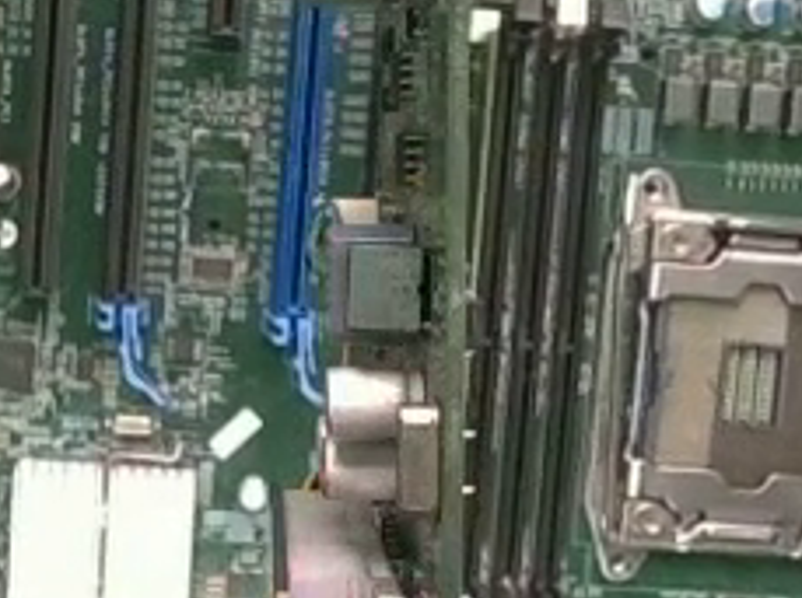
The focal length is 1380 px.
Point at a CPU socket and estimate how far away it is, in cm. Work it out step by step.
Pixel: (758, 333)
Edge pixels: (735, 553), (761, 218)
Size in pixels = √((761 − 735)² + (553 − 218)²) = 336 px
True size ≈ 8.3 cm
Depth = focal length × true size ÷ size in pixels = 1380 × 8.3 ÷ 336 = 34.1 cm
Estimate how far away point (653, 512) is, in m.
0.340
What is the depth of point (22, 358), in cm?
33.5
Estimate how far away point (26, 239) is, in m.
0.326
